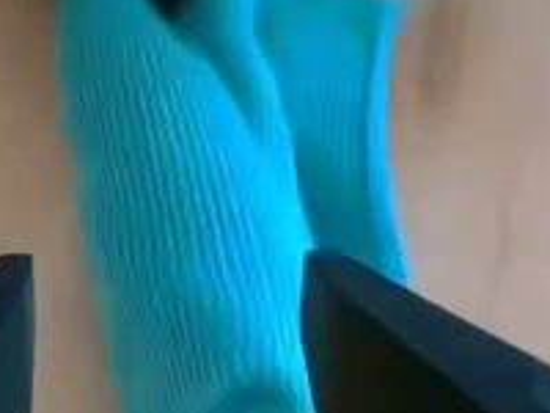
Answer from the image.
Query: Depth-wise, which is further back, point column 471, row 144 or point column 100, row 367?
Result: Point column 471, row 144
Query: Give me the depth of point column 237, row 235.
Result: About 167 mm
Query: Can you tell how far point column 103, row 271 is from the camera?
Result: About 169 mm
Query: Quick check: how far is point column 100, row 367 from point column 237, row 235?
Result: About 45 mm
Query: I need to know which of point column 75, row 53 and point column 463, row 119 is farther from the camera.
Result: Point column 463, row 119
